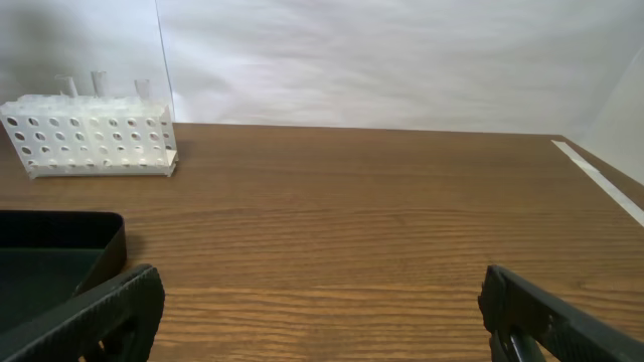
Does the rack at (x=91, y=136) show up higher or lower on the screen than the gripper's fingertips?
In the camera image, the rack at (x=91, y=136) appears higher than the gripper's fingertips.
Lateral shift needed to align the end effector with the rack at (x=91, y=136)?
Measured sideways from the fingers, the position of the rack is 12.2 inches to the left.
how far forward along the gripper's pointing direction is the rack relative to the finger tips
Looking down the gripper's axis, the fingertips are behind the rack by 11.3 inches.
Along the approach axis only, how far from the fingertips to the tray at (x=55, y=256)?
Ignoring sideways offset, the tray is ahead of the fingertips along the tool axis by 5.4 inches.
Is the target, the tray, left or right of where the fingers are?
Relative to the gripper, the tray is on the left.
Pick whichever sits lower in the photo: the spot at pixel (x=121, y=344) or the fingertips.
The spot at pixel (x=121, y=344) is lower in the photo.
